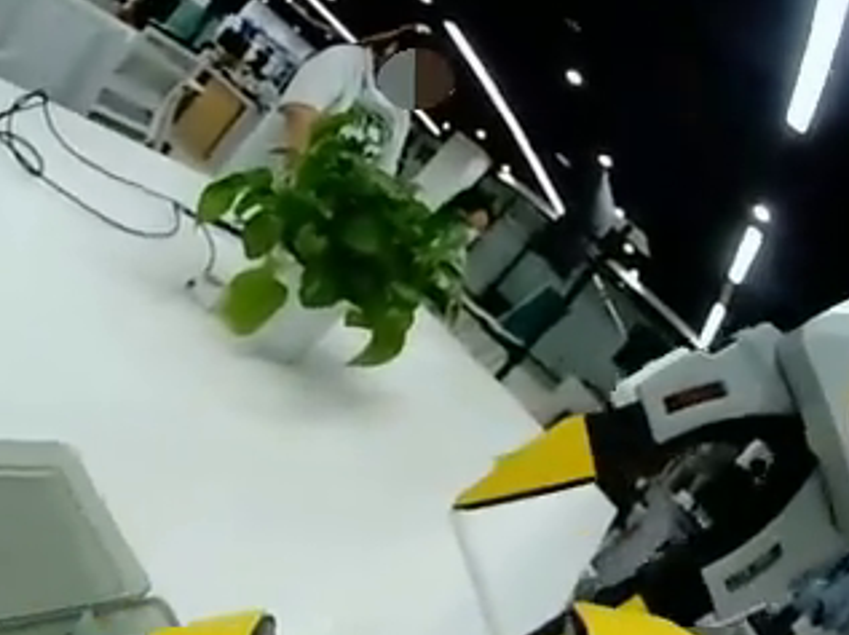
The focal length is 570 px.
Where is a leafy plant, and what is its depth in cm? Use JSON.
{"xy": [338, 229], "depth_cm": 63.8}
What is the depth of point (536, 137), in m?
5.36
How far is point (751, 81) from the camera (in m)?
2.73
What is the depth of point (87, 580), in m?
0.25
